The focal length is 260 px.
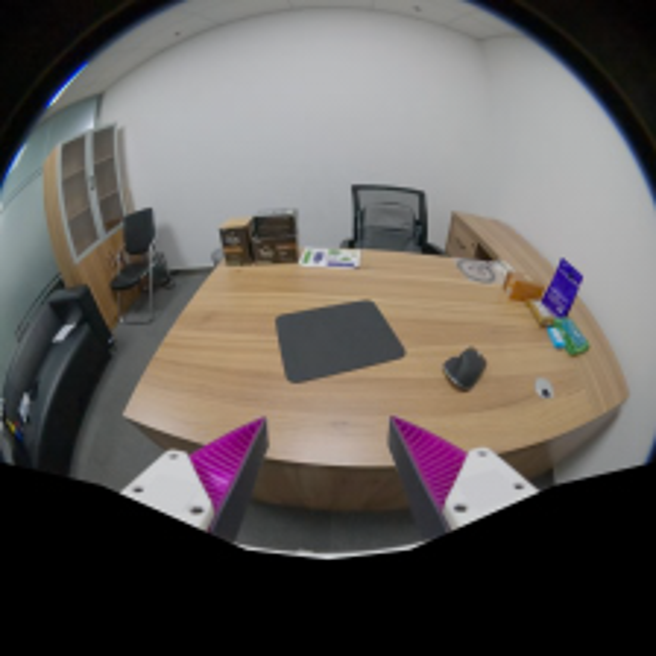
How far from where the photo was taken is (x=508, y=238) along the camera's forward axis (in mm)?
1145

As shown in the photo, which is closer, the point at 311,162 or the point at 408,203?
the point at 408,203

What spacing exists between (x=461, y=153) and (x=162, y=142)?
2490mm

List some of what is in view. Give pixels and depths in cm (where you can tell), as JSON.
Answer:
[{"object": "dark grey mouse mat", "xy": [341, 338], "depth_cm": 57.1}, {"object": "purple box", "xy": [563, 288]}, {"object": "black office chair", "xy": [388, 218], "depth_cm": 118.7}, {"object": "wooden conference table", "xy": [235, 367], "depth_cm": 50.8}]

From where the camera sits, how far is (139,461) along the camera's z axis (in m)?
0.919

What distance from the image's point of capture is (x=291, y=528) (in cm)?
82.0

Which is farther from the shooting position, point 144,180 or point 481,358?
point 144,180

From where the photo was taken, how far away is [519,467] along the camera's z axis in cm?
45.8

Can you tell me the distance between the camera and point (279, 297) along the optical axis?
2.274ft

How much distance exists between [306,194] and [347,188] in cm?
32.0

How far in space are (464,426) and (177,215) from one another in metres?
2.536

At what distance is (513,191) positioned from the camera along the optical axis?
123.1 centimetres

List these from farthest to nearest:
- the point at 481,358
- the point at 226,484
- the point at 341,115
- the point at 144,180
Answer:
the point at 144,180
the point at 341,115
the point at 481,358
the point at 226,484

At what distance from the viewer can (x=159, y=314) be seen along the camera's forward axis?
6.070ft

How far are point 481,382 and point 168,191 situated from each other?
2.559m

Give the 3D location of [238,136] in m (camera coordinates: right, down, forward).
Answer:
(-0.688, -1.463, 1.459)

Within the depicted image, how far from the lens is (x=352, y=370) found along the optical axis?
1.657ft

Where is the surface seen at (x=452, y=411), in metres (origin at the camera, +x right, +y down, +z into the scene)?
(0.233, 0.159, 0.423)
